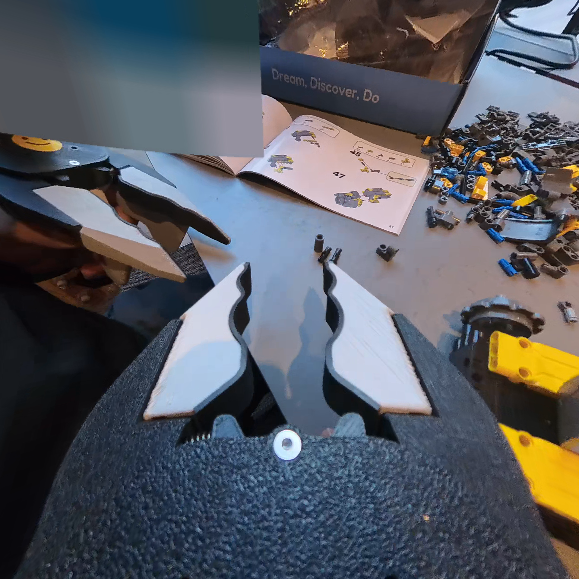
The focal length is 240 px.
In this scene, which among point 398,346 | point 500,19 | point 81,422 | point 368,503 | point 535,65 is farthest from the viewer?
point 500,19

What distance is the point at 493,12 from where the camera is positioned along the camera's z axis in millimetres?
272

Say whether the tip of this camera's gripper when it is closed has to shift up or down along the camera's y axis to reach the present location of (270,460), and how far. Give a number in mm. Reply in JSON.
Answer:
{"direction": "down", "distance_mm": 49}

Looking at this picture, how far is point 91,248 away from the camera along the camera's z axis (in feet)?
0.495

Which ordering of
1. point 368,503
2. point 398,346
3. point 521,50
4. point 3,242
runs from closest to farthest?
point 368,503 → point 398,346 → point 3,242 → point 521,50

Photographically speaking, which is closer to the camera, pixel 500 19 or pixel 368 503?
pixel 368 503

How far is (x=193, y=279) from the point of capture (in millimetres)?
352

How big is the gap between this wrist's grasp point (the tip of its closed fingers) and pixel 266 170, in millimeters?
147

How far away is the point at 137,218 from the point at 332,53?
0.977ft

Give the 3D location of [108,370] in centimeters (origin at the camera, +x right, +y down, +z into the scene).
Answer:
(-13.2, 5.9, 17.8)

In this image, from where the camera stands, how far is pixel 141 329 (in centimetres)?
29.0

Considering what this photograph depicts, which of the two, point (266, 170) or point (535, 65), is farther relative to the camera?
point (535, 65)

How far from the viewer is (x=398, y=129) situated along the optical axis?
0.307 meters

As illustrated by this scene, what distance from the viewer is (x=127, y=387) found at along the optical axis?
0.067 m

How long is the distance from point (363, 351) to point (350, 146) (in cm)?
28.2

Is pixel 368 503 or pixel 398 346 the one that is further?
pixel 398 346

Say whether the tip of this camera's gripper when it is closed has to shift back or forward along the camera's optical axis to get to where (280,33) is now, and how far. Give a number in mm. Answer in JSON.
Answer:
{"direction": "forward", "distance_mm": 170}

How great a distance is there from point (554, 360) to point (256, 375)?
0.166 metres

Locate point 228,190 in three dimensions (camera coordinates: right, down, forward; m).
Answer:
(-0.065, -0.106, 0.258)

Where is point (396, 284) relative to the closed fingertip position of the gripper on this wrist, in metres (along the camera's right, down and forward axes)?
(0.086, 0.010, 0.042)

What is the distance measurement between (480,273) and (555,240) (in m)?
0.072

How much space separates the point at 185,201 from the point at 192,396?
0.179 meters

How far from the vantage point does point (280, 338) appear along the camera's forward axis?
6.87 inches

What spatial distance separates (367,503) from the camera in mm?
44

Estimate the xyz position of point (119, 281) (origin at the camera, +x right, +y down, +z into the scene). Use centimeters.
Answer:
(-13.0, -0.6, 18.6)

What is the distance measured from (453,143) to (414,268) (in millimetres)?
194

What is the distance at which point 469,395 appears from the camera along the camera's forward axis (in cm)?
6.6
